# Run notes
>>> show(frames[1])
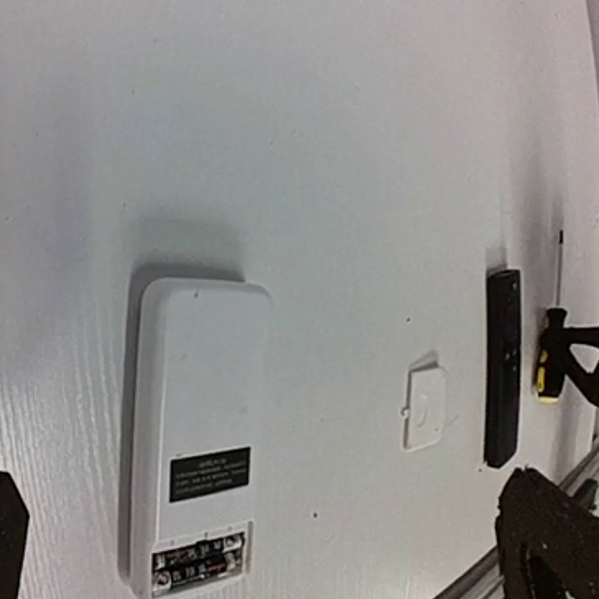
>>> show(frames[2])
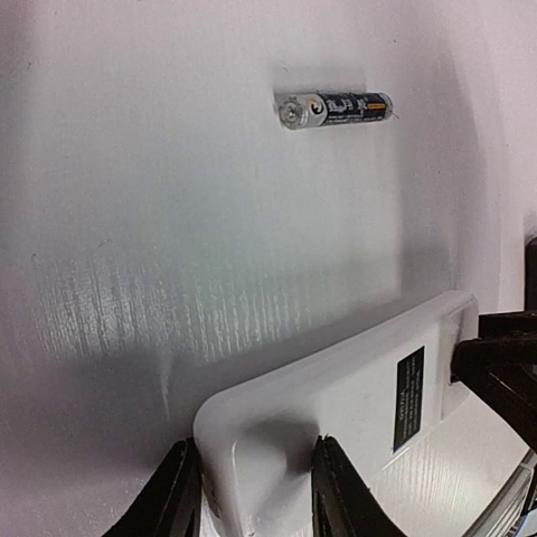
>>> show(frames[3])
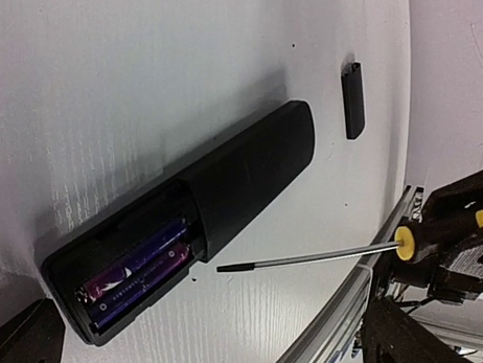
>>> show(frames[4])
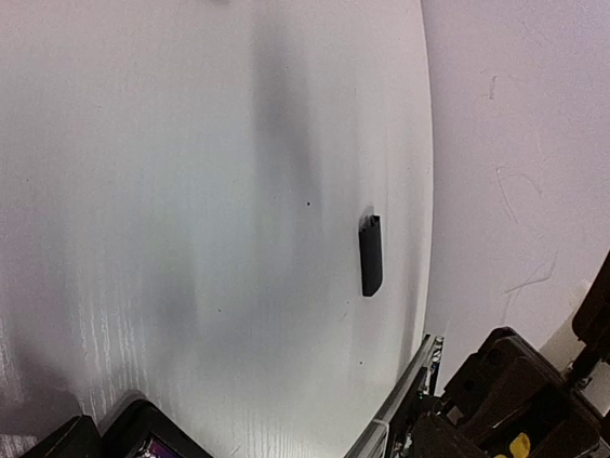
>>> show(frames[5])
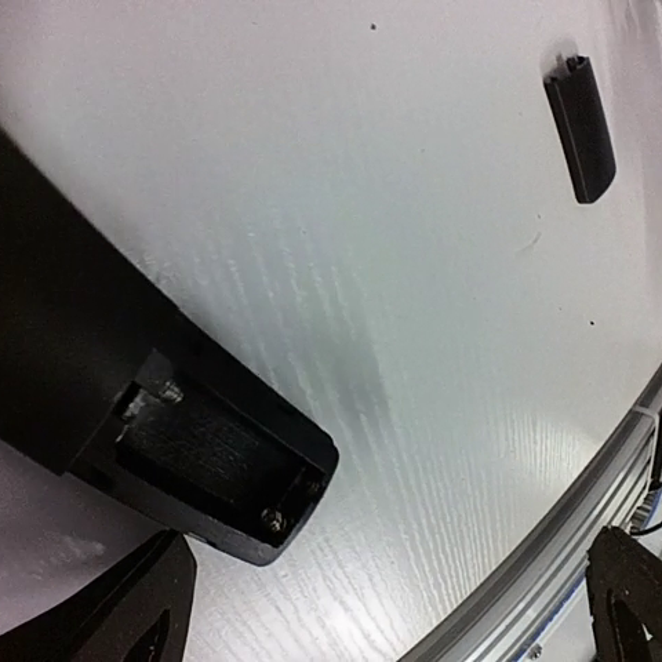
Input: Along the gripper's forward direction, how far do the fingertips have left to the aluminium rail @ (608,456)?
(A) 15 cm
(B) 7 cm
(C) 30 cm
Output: (A) 15 cm
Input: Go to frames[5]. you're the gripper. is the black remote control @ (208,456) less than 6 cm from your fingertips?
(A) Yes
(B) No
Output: (A) Yes
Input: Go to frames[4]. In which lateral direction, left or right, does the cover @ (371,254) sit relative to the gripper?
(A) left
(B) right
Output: (B) right
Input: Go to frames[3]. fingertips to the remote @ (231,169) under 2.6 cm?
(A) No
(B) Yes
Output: (A) No
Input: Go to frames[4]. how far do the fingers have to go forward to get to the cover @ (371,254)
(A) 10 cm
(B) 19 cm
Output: (B) 19 cm
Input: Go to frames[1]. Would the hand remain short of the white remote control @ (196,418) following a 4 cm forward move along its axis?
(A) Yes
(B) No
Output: (A) Yes
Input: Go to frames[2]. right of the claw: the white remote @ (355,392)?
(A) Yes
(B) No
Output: (A) Yes
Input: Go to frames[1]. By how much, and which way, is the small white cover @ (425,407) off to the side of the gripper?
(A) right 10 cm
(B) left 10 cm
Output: (A) right 10 cm
